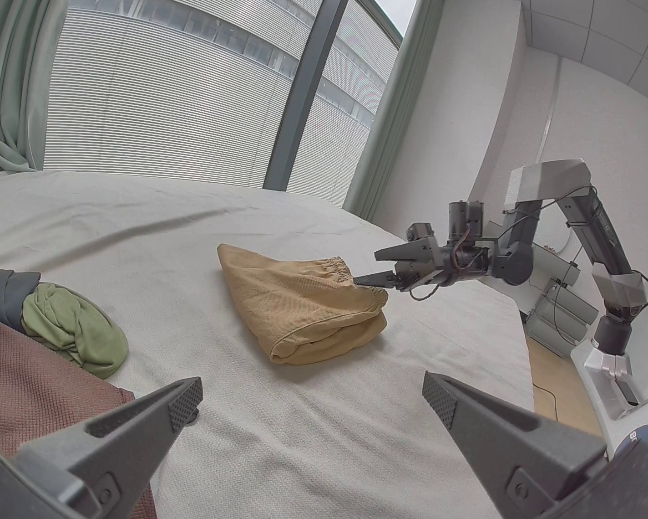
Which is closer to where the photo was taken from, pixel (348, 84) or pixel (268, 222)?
pixel (268, 222)
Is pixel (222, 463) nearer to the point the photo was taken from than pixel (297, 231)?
yes
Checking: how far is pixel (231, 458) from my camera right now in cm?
roughly 15.5 cm
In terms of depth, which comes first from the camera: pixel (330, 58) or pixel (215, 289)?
pixel (215, 289)
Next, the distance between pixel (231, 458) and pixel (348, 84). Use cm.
roughly 198.7 cm
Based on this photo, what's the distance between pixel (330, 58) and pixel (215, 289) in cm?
roughly 167.9 cm
